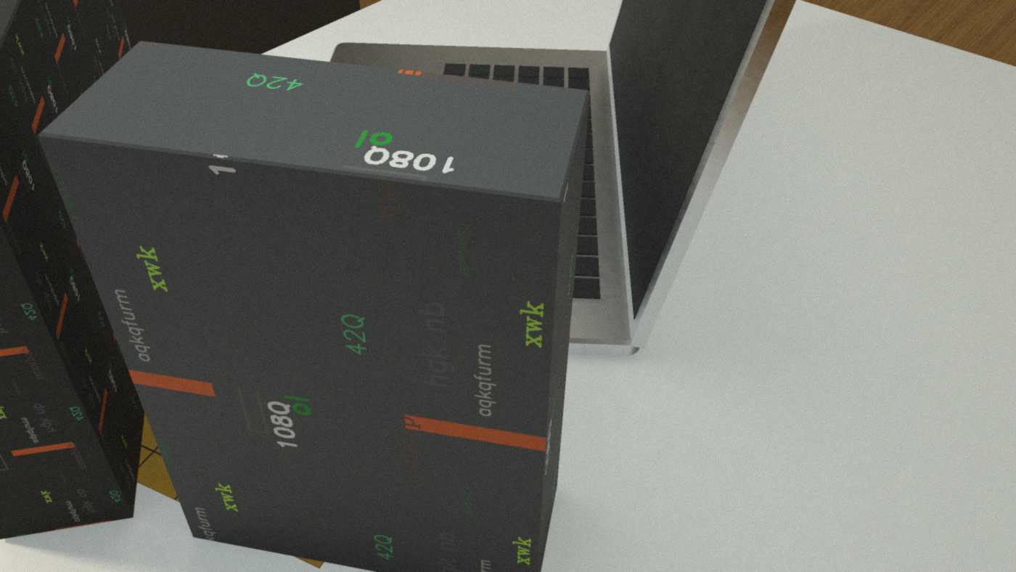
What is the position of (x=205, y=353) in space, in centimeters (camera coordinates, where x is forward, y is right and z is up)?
(31.2, -10.4, -2.3)

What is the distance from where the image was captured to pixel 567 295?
0.311m

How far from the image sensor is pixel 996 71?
731 mm

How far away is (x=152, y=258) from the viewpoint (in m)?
0.286

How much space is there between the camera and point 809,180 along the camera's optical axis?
61.3 cm

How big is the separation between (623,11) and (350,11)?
2.214ft

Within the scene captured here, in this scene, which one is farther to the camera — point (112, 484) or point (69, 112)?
point (112, 484)

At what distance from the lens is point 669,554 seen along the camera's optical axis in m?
0.398

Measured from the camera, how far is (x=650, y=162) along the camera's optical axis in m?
0.503

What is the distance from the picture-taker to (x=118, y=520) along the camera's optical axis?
40.7 centimetres

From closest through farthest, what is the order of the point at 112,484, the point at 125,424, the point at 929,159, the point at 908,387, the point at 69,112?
the point at 69,112
the point at 112,484
the point at 125,424
the point at 908,387
the point at 929,159

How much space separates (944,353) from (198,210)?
402 millimetres

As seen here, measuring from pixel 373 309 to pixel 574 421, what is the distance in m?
0.197

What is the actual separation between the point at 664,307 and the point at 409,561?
217 mm

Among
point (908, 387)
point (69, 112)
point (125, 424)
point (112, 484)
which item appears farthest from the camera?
point (908, 387)

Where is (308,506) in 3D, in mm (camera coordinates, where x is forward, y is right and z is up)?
(364, -80, -89)

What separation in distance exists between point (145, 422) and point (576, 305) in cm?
23.0

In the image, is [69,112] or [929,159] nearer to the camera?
[69,112]

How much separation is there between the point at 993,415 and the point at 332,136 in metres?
0.374

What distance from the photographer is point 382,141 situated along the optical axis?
260 mm

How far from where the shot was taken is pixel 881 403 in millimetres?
465

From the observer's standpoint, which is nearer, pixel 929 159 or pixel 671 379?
pixel 671 379

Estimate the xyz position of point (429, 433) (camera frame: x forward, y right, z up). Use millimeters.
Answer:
(317, -28, -52)
